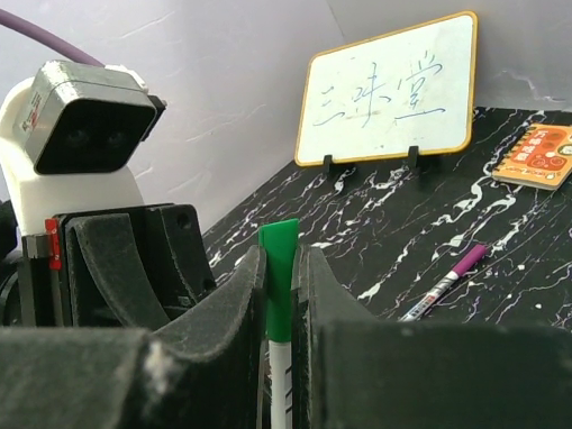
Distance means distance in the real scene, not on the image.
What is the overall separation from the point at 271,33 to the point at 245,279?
762 millimetres

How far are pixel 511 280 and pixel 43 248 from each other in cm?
38.9

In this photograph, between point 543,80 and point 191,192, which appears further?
point 191,192

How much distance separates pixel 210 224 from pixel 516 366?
790 mm

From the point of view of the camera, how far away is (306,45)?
0.828 meters

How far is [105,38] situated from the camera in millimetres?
669

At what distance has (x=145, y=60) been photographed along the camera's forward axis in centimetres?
70.3

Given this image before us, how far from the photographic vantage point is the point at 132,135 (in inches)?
7.59

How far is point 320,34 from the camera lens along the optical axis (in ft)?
2.743

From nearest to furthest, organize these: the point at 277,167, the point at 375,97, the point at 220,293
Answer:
the point at 220,293 < the point at 375,97 < the point at 277,167

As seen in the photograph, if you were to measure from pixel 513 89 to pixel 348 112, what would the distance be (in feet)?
0.802

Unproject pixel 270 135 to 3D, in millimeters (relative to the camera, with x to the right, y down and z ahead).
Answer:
(-29, -151, 840)

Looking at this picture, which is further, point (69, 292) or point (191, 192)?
point (191, 192)

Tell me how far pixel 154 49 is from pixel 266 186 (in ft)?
0.961

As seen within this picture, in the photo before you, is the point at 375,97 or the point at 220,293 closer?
the point at 220,293

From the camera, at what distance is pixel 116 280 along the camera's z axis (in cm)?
16.9

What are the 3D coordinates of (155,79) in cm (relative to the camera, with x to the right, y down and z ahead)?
(-21.0, -21.8, 71.8)

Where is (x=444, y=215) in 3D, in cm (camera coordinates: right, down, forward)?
(19.0, 0.1, 52.1)

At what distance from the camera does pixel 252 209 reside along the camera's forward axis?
0.769 meters

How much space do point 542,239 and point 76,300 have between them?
0.418 m

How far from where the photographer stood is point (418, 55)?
0.640m

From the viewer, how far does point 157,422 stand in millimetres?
39

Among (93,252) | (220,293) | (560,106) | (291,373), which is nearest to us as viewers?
(220,293)
